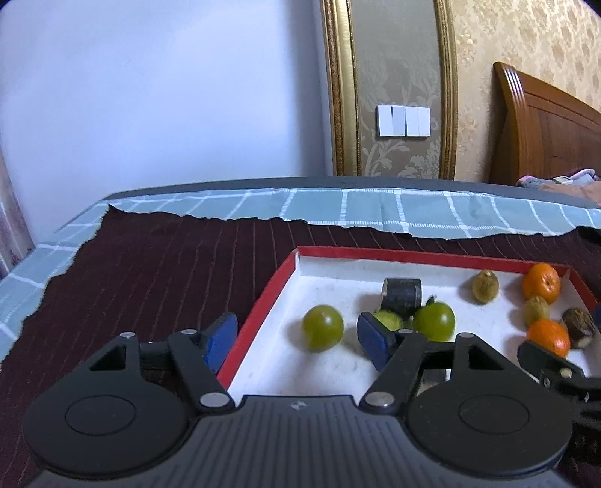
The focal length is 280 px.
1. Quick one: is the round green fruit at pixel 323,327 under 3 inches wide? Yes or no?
Yes.
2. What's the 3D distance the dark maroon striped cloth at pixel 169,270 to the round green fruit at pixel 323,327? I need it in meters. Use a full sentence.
A straight line from the dark maroon striped cloth at pixel 169,270 to the round green fruit at pixel 323,327 would be 0.216 meters long.
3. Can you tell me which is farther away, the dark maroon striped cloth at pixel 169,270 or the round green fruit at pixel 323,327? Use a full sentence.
Seen from the camera, of the dark maroon striped cloth at pixel 169,270 and the round green fruit at pixel 323,327 the further one is the dark maroon striped cloth.
